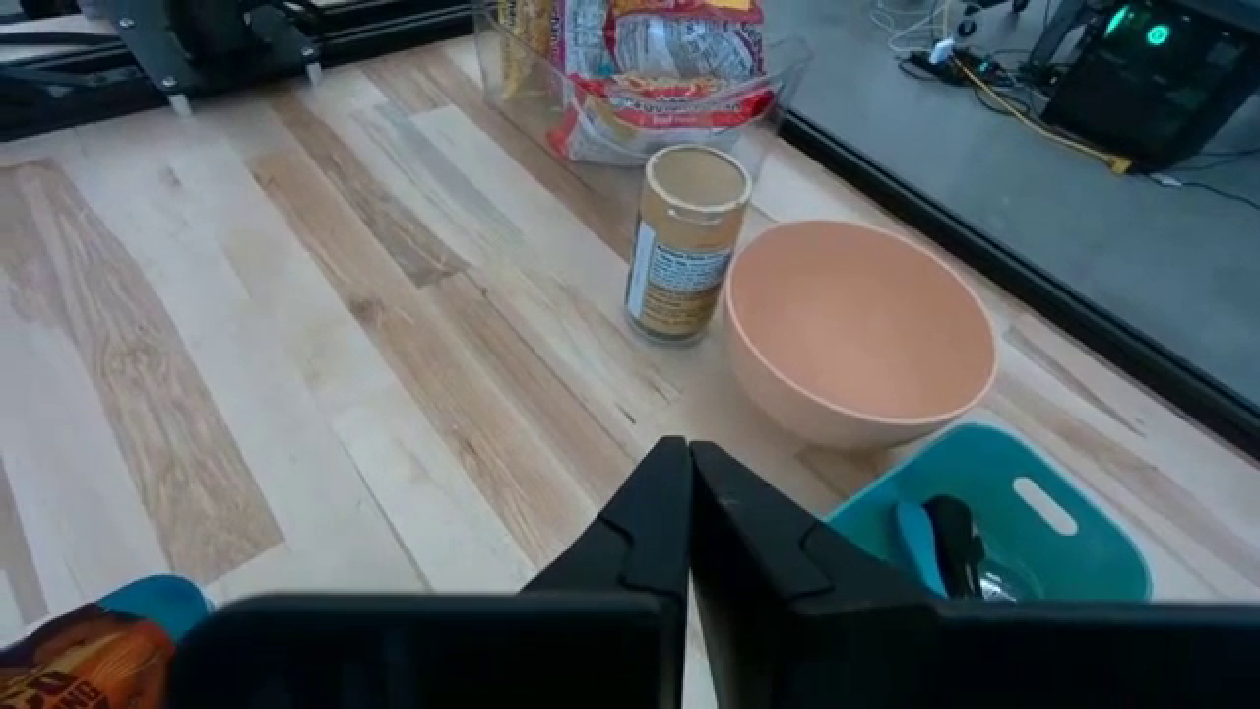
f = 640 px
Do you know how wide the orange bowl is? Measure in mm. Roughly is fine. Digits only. 149
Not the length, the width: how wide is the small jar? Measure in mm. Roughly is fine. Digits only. 54
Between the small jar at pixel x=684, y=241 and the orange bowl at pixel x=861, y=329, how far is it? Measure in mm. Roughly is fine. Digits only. 145
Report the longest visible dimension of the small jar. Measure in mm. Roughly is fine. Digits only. 116
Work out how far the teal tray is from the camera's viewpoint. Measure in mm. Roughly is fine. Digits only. 335
